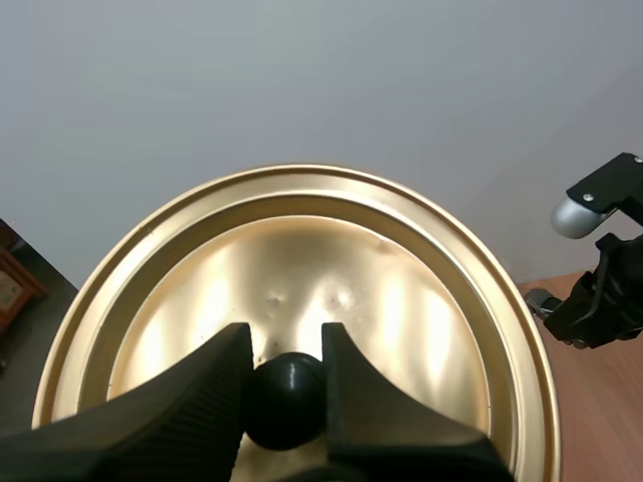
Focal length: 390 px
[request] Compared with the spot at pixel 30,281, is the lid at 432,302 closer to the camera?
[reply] Yes
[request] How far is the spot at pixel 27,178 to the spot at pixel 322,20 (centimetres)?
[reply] Roughly 40 cm in a straight line.
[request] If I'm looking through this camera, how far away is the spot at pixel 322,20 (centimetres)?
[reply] Roughly 37 cm from the viewpoint.
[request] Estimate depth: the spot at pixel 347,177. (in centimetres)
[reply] It's 16 cm away.
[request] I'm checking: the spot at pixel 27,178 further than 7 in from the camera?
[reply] Yes
